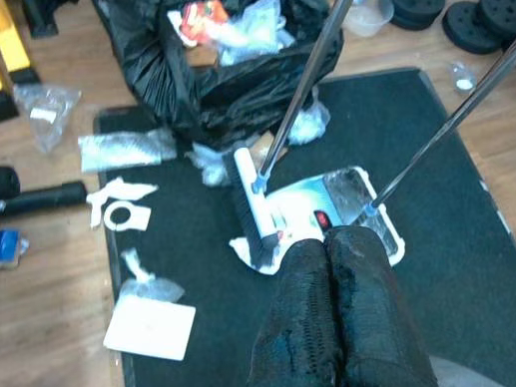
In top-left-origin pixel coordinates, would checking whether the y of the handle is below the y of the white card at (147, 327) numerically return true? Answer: yes
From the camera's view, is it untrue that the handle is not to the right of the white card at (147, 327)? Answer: no
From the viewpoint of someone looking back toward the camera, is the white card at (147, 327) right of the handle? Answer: no
